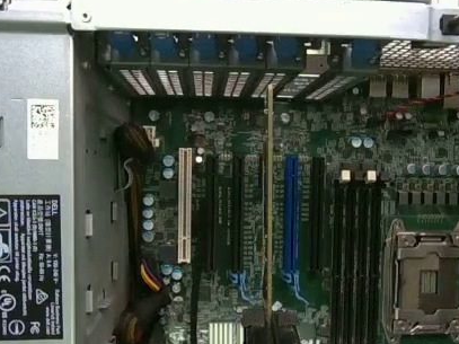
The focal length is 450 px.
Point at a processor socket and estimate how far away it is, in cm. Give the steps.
Location: (427, 265)
Edges: (427, 232), (427, 334)
Size in pixels = 334 − 232 = 102 px
Real size ≈ 8.3 cm
Distance = focal length × real size / size in pixels = 450 × 8.3 / 102 = 36.6 cm
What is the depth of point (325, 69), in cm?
24.8
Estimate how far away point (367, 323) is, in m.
0.358
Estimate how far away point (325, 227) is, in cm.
35.3
